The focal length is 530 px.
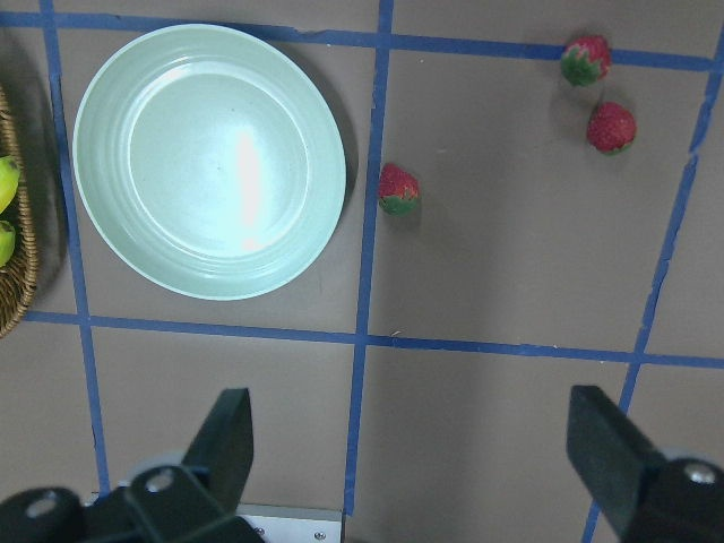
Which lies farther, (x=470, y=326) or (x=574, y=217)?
(x=470, y=326)

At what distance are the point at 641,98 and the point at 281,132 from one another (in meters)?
0.26

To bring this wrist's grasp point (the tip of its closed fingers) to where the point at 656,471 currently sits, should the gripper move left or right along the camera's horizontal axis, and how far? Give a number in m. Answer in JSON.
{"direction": "right", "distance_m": 0.046}

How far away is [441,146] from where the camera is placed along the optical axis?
395 millimetres

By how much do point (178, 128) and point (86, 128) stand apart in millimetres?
62

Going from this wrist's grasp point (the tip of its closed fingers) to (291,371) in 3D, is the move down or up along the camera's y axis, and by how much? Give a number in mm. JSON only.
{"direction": "down", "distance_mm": 51}

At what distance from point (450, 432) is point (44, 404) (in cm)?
37.2

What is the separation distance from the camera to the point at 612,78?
0.38 meters

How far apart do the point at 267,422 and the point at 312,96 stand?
0.29 m

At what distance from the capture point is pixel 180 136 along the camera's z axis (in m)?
0.39

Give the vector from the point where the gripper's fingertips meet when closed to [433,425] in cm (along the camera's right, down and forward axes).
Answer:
(4.5, 10.3, 32.1)

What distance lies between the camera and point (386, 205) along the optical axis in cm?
38.5

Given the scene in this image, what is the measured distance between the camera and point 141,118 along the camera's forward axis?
0.39 m

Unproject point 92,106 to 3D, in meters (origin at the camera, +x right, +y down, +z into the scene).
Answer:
(-0.195, -0.114, 0.369)

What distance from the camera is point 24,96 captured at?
0.39 meters

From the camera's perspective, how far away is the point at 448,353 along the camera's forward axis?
455 mm

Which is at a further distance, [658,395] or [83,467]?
[83,467]

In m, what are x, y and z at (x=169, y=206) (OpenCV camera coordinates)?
(-0.156, -0.049, 0.408)

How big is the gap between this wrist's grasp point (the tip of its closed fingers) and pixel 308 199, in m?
0.26

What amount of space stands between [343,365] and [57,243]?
0.26 meters

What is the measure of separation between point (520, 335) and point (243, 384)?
0.804 feet

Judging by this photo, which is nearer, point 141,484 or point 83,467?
point 141,484

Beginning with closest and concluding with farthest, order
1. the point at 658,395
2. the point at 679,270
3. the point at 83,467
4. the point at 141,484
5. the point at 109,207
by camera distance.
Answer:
the point at 141,484 < the point at 109,207 < the point at 679,270 < the point at 658,395 < the point at 83,467

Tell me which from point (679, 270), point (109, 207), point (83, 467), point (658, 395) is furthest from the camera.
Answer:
point (83, 467)

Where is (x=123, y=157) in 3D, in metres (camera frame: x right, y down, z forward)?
(-0.184, -0.083, 0.393)

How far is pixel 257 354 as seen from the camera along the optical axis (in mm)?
459

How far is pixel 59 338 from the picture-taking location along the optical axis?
458 mm
